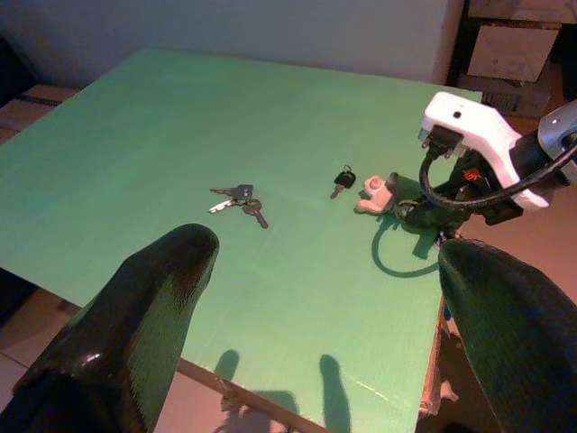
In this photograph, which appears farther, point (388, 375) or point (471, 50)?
point (471, 50)

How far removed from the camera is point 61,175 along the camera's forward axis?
1.481ft

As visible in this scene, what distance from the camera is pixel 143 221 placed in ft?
1.283

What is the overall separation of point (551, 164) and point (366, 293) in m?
0.166

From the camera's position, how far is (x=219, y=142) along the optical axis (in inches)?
18.22

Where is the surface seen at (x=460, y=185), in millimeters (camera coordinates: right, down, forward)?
(136, -26, 293)

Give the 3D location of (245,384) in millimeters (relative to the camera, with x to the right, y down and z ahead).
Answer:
(-34, 127, 279)

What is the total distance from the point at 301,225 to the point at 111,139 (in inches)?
11.83

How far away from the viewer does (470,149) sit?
0.885ft

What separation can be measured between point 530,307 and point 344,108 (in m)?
0.453

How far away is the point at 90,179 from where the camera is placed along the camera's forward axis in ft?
1.449

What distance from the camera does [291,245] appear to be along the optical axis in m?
0.355

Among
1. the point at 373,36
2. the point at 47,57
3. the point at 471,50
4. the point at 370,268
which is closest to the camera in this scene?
the point at 370,268

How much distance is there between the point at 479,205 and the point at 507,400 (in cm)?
20.0

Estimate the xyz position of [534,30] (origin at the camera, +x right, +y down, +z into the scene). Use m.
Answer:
(0.603, -0.465, 0.903)

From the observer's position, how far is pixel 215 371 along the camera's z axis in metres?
0.287

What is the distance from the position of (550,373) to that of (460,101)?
24.2 cm

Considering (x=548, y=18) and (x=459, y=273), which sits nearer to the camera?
(x=459, y=273)

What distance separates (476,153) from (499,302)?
0.750ft

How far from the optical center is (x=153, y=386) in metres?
0.071

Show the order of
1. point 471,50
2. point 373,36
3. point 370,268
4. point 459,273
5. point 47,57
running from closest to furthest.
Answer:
point 459,273 → point 370,268 → point 373,36 → point 47,57 → point 471,50

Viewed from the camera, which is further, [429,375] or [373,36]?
[373,36]

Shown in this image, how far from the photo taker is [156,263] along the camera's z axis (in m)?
0.074
